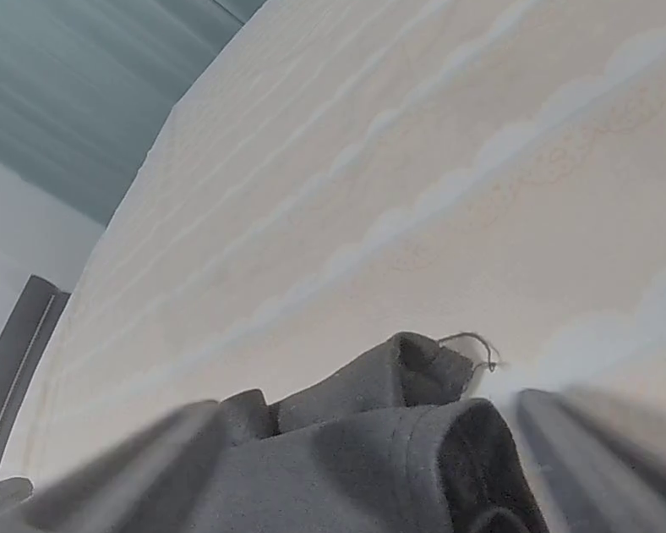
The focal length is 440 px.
Point (102, 141) lies at roughly 1.944 metres from the camera.
The distance from point (229, 54) to point (102, 141) is 1.279 metres.
Point (229, 54) is more remote from the camera than point (515, 243) by 0.876 metres.
Comparing point (588, 436) and point (535, 251), the smaller distance from the camera belongs to point (588, 436).
Of point (90, 183) and point (9, 0), the camera is farther from point (90, 183).
